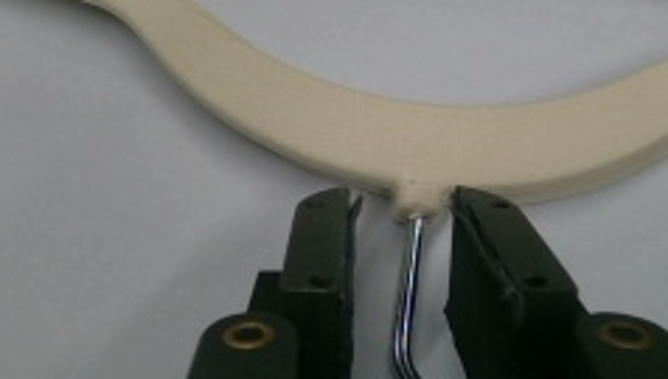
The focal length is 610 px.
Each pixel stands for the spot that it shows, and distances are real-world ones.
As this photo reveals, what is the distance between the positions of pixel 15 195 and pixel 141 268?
0.030 metres

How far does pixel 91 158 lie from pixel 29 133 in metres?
0.015

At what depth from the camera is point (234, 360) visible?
6.4 cm

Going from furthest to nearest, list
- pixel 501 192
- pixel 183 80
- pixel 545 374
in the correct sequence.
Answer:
pixel 183 80 → pixel 501 192 → pixel 545 374

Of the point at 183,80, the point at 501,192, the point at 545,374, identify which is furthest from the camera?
the point at 183,80

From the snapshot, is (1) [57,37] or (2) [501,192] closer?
(2) [501,192]

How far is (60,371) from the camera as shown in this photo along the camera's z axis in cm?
10.7

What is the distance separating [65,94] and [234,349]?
8.8 cm

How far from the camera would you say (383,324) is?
0.112 metres

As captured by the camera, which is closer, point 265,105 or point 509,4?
point 265,105

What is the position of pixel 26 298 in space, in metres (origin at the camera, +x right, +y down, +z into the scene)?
(-0.057, 0.020, 0.112)

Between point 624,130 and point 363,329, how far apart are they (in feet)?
0.212

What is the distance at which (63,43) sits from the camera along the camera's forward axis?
13.5cm

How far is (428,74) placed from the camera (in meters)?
0.135

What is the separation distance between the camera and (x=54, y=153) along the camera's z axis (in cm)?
12.4

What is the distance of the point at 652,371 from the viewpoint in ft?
0.202

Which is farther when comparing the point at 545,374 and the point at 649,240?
the point at 649,240

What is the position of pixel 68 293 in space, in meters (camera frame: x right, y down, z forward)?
(-0.049, 0.019, 0.113)

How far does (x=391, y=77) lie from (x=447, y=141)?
0.112 ft

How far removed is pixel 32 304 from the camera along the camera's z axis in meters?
0.112

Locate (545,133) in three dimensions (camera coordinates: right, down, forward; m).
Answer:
(0.037, -0.010, 0.106)

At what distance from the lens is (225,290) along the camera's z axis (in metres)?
0.114
